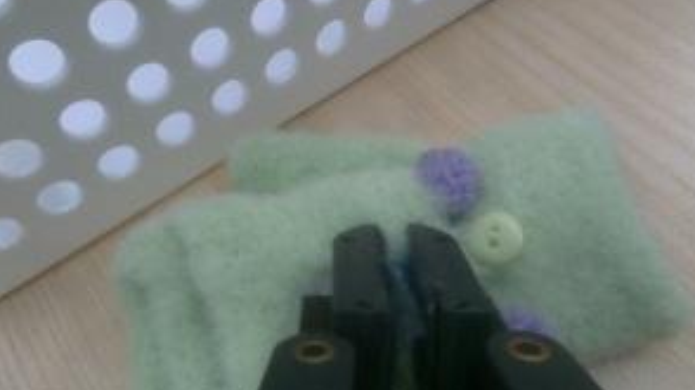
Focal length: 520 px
Query: Was the camera aimed too far left to have the white perforated plastic basket seen at x=62, y=74 centred?
Result: no
Query: If a grasp were aimed at the exact centre of this view, on which side of the gripper would the white perforated plastic basket seen at x=62, y=74 be, right or left?
Result: left
